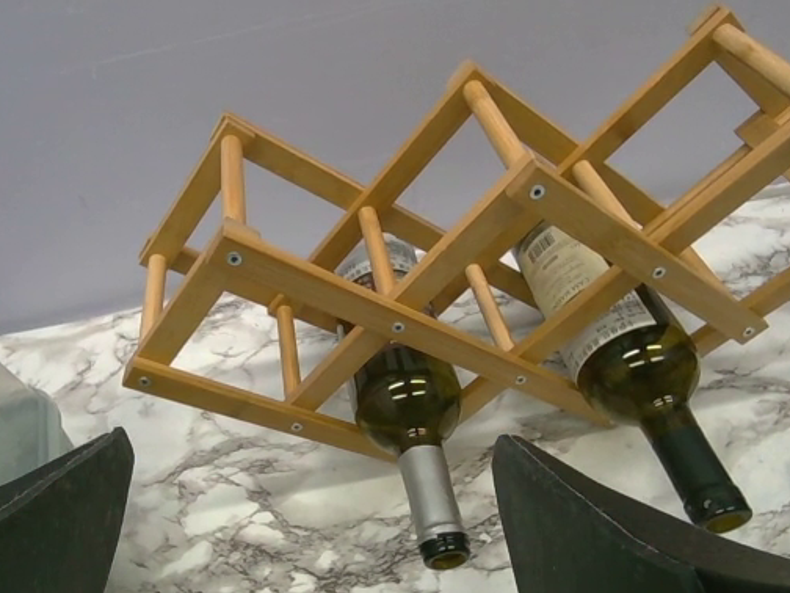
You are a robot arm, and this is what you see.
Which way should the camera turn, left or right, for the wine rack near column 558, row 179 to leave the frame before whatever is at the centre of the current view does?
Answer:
Left.
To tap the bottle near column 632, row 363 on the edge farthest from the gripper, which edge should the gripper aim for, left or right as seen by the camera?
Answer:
Right.
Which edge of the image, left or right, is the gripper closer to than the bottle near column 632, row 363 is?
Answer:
Left.
